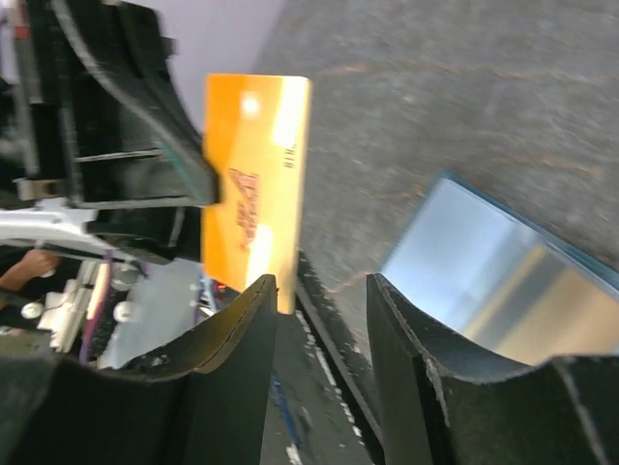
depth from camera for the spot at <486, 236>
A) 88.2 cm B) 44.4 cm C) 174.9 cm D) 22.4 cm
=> D)
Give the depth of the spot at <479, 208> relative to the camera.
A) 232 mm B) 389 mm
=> A)
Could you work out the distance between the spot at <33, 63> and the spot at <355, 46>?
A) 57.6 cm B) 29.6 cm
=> B)
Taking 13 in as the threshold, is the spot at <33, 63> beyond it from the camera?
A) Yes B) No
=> B)
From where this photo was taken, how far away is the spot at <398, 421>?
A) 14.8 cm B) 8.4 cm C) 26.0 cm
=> B)
